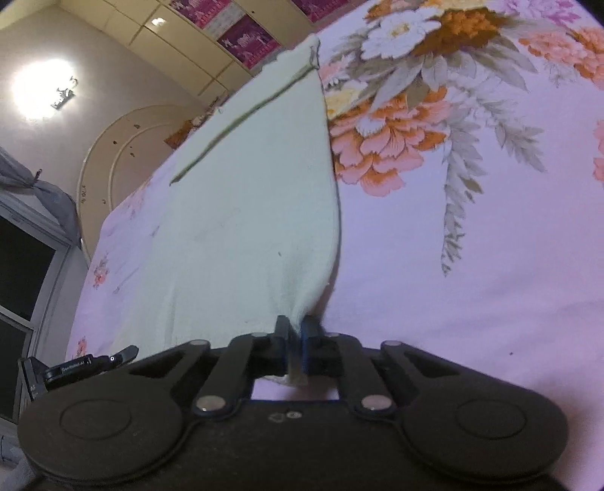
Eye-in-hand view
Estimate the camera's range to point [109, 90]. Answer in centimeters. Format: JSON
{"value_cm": 154.6}
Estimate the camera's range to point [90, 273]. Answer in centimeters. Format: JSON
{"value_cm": 77.7}
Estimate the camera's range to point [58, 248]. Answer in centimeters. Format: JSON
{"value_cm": 112.1}
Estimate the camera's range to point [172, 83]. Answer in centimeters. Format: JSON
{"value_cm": 215.8}
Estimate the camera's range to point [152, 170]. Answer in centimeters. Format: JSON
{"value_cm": 169.1}
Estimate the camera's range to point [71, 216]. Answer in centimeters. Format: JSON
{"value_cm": 111.0}
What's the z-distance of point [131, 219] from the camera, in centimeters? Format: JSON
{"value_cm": 68.3}
